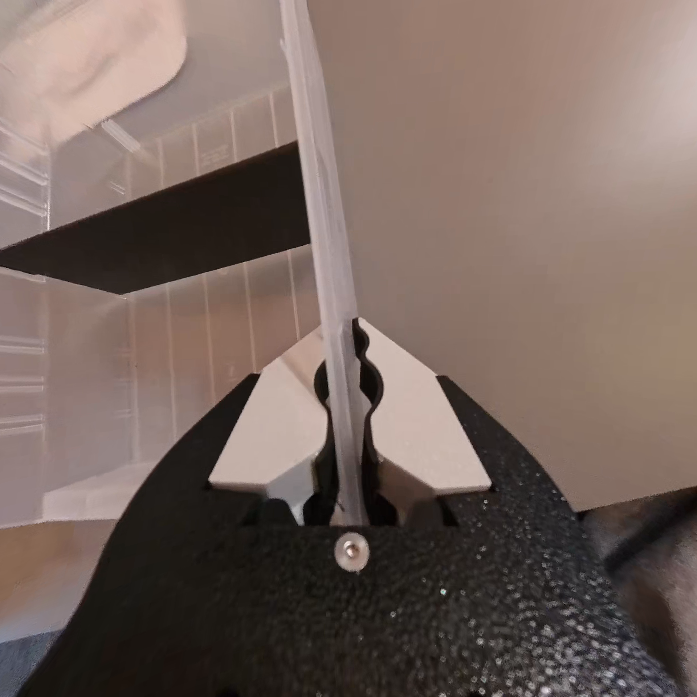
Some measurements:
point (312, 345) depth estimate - 110 mm.
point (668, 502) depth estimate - 210 mm.
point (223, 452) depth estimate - 70 mm.
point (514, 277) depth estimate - 164 mm.
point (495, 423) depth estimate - 79 mm.
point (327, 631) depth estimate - 41 mm.
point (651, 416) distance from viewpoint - 141 mm.
